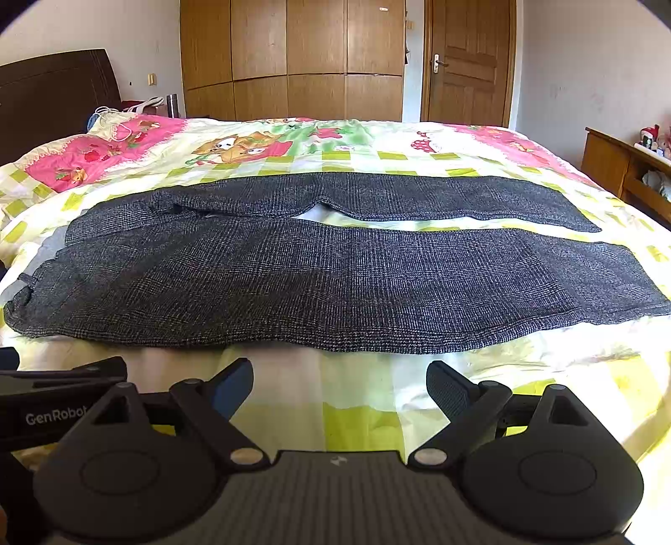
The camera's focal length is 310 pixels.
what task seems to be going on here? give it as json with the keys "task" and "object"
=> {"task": "probably folding or straightening clothes on a bed", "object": "dark grey trousers"}
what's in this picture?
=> a pair of dark grey patterned trousers is laid out on a bed with a colourful cartoon-print cover, with black gripper parts in front and wooden cupboards and a door behind.
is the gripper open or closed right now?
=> it's open, with a wide gap between the two jaws.
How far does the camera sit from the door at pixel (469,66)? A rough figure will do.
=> Approx. 2167 mm
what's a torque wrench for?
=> it tightens bolts and nuts to a set amount of turning force.
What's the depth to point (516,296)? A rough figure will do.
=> Approx. 238 mm
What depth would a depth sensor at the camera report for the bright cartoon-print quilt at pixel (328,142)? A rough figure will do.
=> Approx. 654 mm
